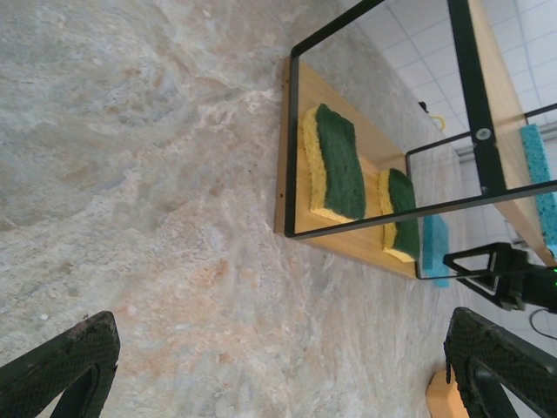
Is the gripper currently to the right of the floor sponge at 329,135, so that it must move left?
no
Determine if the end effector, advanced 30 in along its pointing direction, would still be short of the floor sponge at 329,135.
no
